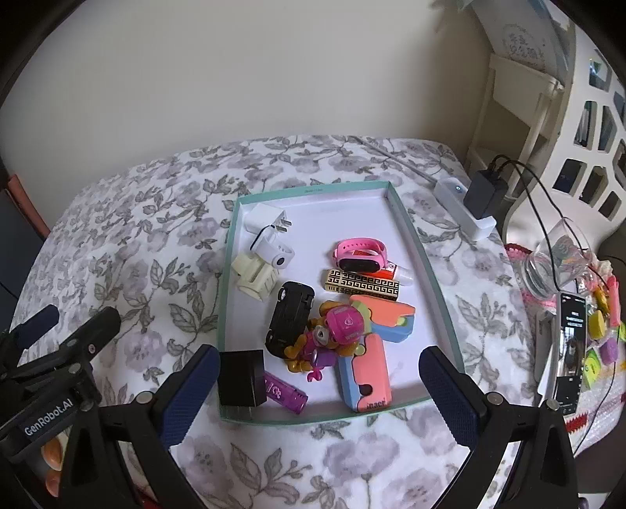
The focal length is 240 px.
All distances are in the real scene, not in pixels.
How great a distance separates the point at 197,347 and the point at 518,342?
389 millimetres

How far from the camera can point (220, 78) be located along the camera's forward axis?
1.236ft

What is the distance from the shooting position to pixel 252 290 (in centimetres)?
24.7

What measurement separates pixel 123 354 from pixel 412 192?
19.71 inches

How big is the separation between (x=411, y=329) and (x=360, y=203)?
20.8cm

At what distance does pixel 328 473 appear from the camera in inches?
6.60

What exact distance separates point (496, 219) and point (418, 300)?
0.242 meters

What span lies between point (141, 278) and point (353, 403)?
0.340 metres

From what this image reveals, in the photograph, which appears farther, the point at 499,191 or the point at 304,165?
the point at 304,165

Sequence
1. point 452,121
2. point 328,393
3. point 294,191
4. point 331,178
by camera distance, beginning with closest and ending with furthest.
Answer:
point 328,393 → point 294,191 → point 331,178 → point 452,121

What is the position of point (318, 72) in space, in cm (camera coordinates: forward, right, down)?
(37.8, 0.2, -43.3)

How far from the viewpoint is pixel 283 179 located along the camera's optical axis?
39.2 centimetres

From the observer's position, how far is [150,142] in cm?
49.0

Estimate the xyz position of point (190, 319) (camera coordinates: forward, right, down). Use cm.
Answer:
(26.1, -15.5, 5.3)

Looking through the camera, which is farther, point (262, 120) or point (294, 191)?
point (262, 120)

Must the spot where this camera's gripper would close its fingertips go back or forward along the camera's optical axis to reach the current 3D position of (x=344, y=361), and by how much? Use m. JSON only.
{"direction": "forward", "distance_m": 0.073}

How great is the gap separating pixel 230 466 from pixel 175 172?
57.2cm

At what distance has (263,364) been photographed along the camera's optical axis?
0.206 m

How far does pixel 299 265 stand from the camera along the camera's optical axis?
29.0cm

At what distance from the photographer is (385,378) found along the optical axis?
0.193m

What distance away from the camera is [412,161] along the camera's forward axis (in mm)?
415

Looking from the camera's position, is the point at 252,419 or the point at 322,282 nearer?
the point at 252,419

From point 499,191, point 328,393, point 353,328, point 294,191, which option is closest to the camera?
point 353,328

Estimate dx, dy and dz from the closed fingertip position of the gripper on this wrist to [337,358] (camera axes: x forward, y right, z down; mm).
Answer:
(88, 18, 41)

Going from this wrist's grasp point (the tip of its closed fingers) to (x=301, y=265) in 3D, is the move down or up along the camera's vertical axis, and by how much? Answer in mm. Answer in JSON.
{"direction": "up", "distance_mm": 49}

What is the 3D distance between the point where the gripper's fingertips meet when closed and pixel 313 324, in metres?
0.096

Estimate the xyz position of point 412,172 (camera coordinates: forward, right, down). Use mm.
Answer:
(393, 177, -191)
